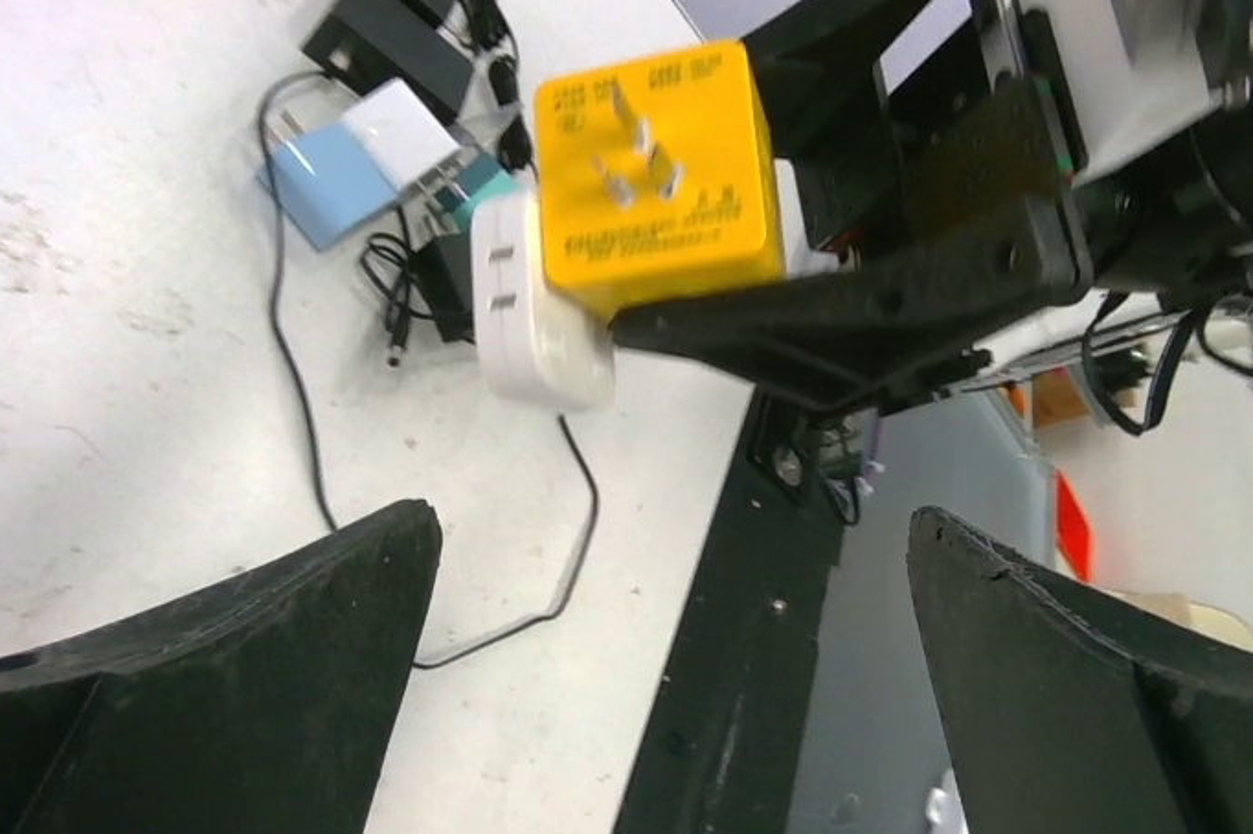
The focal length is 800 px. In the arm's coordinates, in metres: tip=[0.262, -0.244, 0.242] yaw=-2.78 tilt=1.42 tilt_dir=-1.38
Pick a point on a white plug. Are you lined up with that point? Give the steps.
White plug: at (542, 344)
Where the gripper would land if lowered straight down: (218, 655)
Error right in the picture ≈ 0.002 m
Error up in the picture ≈ 0.060 m
Picture right, in the arm's axes = (cos(yaw), sin(yaw)) = (cos(-2.78), sin(-2.78)) = (-0.935, -0.354)
Picture up, in the arm's axes = (-sin(yaw), cos(yaw)) = (0.354, -0.935)
Move = error right × picture right + error up × picture up = 0.002 × (-0.935, -0.354) + 0.060 × (0.354, -0.935) = (0.019, -0.057) m
Target = tip + move = (0.262, -0.244) + (0.019, -0.057) = (0.281, -0.301) m
Distance to move = √(0.019² + (-0.057)²) = 0.060 m
Lined up (within 0.02 m)? 0.060 ≥ 0.02, so no
